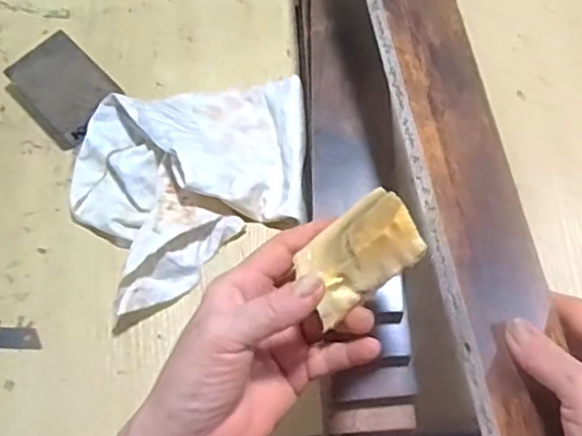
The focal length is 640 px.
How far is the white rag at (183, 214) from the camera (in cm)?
55.9
